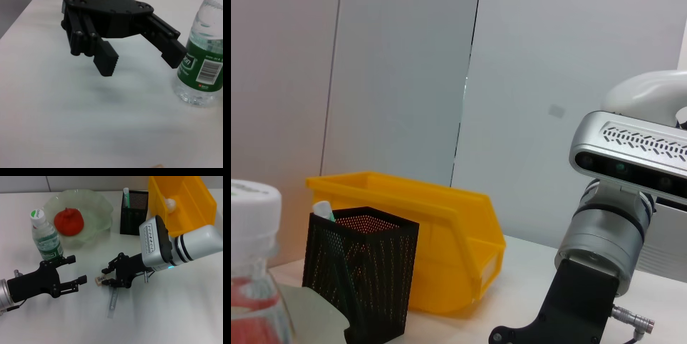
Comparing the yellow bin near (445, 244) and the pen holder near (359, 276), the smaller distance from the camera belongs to the pen holder.
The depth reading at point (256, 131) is 48.4 cm.
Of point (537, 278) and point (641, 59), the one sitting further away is point (641, 59).
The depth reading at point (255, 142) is 48.5 cm.
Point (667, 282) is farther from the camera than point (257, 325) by 60.0 cm.
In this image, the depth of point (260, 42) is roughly 46.7 cm.
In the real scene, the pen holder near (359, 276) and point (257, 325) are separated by 22.7 cm, point to point.
